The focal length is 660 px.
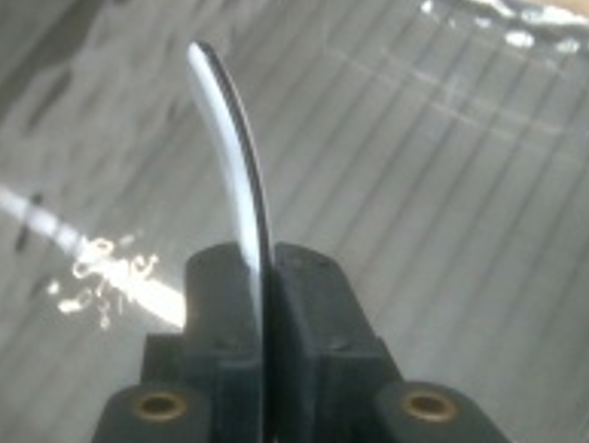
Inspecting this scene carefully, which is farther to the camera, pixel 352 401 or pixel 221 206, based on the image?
pixel 221 206

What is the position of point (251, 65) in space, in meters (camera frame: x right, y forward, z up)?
(-0.016, 0.233, 0.054)

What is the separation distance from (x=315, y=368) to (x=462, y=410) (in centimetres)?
1.6

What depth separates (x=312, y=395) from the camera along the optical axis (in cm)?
7.5

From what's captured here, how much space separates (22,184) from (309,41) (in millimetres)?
120

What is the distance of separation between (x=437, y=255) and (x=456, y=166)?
0.031 meters

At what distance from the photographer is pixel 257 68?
23.2cm

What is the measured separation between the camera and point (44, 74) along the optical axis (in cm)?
14.8

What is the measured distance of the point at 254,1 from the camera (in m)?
0.236

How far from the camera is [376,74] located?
0.763 feet

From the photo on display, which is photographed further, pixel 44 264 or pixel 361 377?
pixel 44 264

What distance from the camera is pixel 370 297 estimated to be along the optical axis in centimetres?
19.8

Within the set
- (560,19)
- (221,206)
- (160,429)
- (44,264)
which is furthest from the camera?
(560,19)

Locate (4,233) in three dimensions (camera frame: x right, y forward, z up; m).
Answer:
(-0.074, 0.160, -0.003)

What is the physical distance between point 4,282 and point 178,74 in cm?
8.5

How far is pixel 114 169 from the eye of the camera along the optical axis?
0.653 feet

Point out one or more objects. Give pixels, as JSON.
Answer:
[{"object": "spoon", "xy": [233, 148]}]

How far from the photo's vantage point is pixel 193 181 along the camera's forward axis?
21.2 cm
